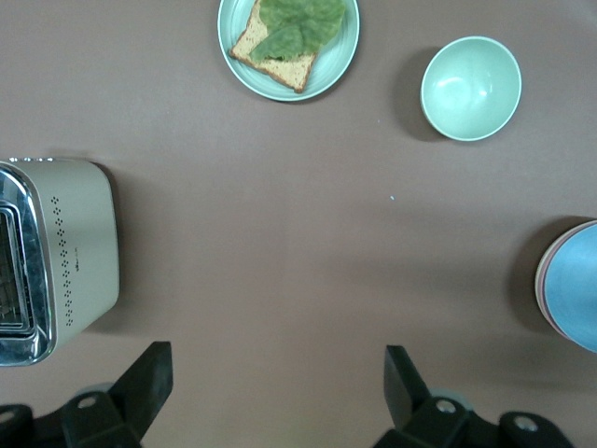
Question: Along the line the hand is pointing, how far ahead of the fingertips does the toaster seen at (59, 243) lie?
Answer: 277 mm

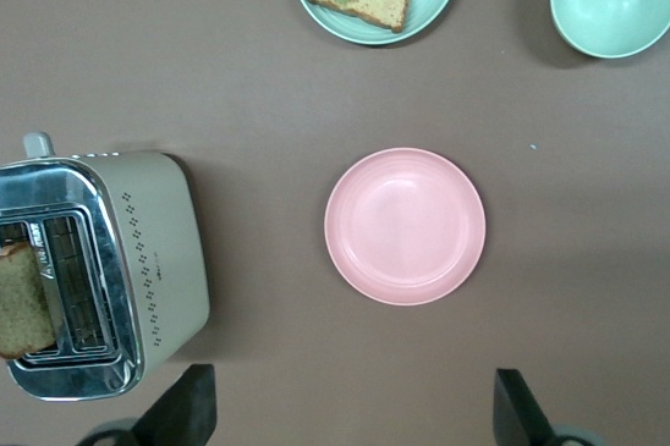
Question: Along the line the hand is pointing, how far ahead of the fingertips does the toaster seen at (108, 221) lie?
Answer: 296 mm

